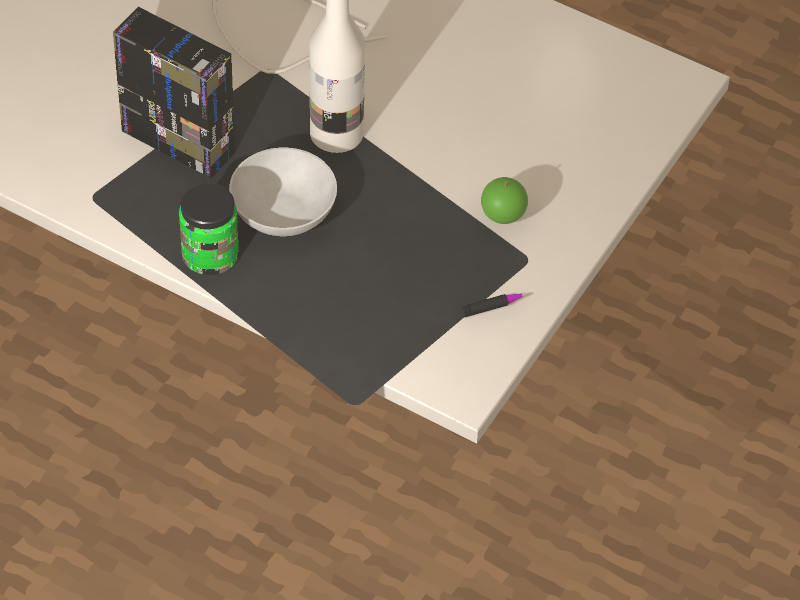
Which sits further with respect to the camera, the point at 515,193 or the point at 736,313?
the point at 736,313

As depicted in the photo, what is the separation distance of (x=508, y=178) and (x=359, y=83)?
24.3 centimetres

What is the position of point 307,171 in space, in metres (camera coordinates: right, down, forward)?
(-0.128, -0.178, 3.600)

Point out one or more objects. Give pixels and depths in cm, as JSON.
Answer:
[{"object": "jar", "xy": [208, 229], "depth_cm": 344.0}, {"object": "marker", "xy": [489, 304], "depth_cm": 347.7}]

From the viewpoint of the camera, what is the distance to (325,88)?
3555mm

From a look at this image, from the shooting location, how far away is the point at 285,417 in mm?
4500

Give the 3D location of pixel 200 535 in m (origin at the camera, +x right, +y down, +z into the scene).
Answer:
(-0.334, 0.395, 4.347)

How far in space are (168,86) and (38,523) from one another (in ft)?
3.620

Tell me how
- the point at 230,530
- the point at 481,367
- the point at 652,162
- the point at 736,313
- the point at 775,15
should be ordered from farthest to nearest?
1. the point at 775,15
2. the point at 736,313
3. the point at 230,530
4. the point at 652,162
5. the point at 481,367

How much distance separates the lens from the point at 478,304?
3.475 metres

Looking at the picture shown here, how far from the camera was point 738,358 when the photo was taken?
460.2 cm

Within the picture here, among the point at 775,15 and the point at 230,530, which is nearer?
the point at 230,530

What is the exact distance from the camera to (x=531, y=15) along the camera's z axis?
383.0 centimetres

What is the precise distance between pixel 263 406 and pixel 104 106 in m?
0.953

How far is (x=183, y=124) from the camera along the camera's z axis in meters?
3.567

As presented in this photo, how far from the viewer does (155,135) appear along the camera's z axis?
3627 mm

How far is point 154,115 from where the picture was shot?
141.47 inches

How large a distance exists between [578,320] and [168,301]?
0.735 m
